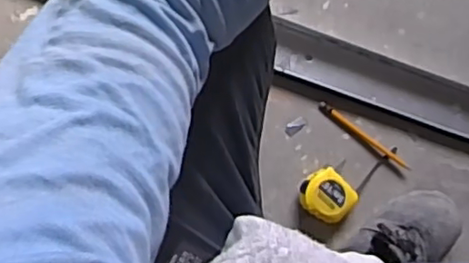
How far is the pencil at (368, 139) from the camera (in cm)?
91.7
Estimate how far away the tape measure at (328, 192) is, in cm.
88.7
